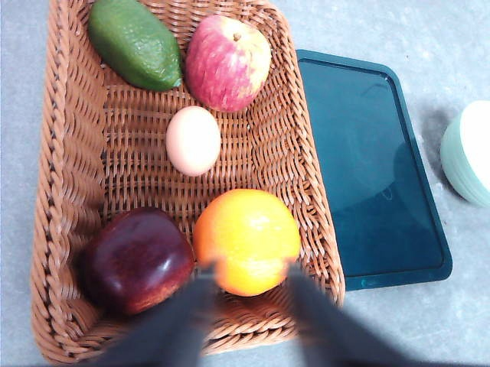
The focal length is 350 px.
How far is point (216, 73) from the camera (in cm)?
27.4
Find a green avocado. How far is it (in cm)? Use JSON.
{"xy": [133, 42], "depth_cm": 26.5}
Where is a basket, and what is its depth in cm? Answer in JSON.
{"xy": [104, 166], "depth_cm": 27.2}
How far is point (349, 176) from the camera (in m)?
0.372
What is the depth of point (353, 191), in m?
0.367
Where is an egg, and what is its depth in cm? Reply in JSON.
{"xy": [193, 139], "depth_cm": 26.5}
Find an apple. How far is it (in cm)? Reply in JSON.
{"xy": [228, 53], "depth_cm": 26.9}
